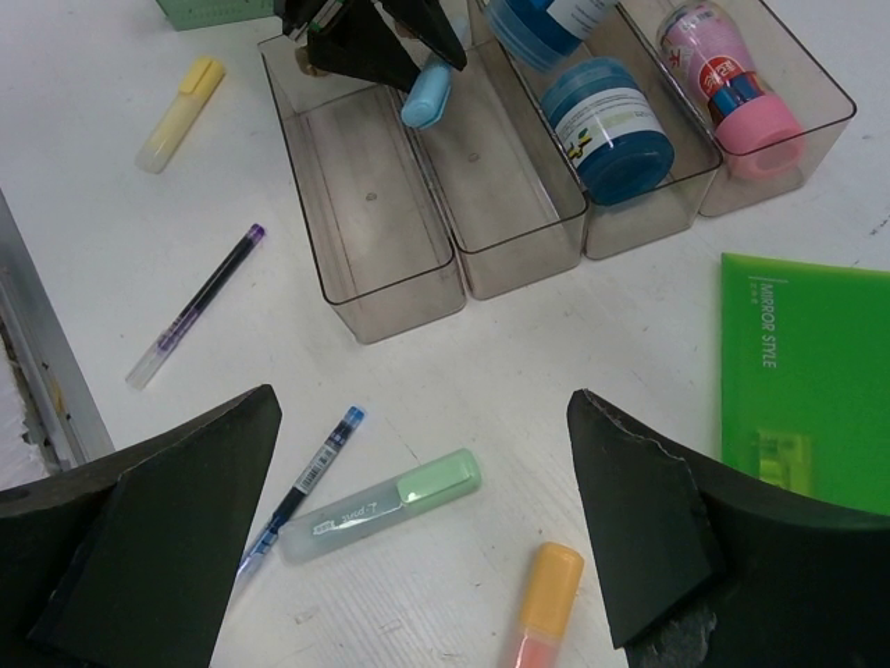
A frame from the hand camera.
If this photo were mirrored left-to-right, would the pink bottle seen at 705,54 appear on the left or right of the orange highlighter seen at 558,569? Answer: Left
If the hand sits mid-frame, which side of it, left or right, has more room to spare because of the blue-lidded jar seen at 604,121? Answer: Left
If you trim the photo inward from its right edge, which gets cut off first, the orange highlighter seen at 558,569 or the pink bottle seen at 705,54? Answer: The pink bottle
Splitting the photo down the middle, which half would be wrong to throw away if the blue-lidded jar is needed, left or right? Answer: Right
